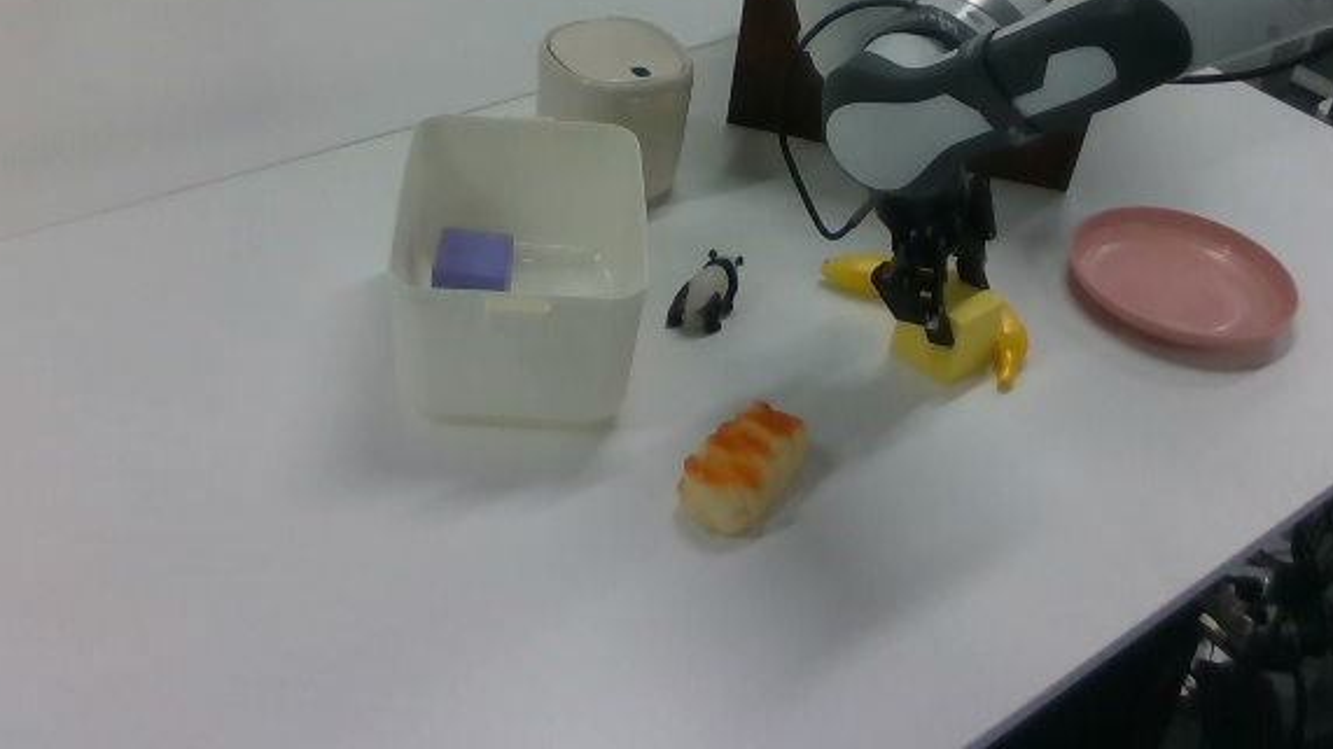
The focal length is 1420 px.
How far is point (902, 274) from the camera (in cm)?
106.9
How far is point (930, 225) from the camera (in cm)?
105.9
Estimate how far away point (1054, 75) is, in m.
0.777
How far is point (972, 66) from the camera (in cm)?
80.9
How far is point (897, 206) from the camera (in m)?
1.057
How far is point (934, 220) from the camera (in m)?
1.057
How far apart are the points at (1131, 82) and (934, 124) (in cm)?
12.5
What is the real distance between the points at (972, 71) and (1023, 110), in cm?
3.6
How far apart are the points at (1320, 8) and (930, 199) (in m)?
0.382
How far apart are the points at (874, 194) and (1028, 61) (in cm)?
29.6
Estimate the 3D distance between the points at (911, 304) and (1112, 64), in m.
0.362
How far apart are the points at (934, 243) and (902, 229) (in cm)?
3.4
